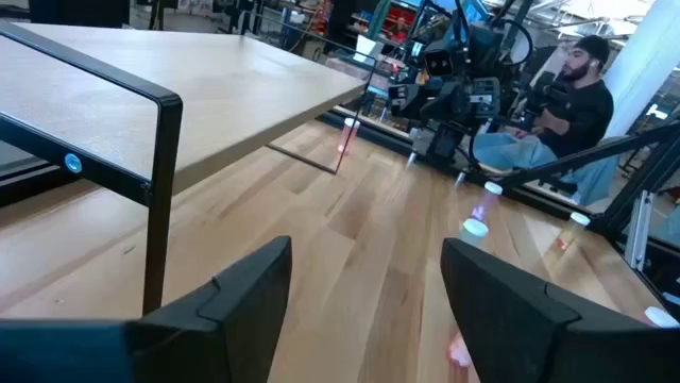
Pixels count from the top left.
The scene depth at the surface at [460, 195] is 0.637 m.
Along the viewing axis, the surface at [220, 120] lies beyond the surface at [542, 354] by 0.132 m.
The distance separating the surface at [114, 267] and the surface at [220, 120] is roughly 0.161 m.
The image puts the surface at [114, 267] at a depth of 0.265 m.
The straight-line distance between the surface at [118, 59] and the surface at [460, 195] is 0.557 m.
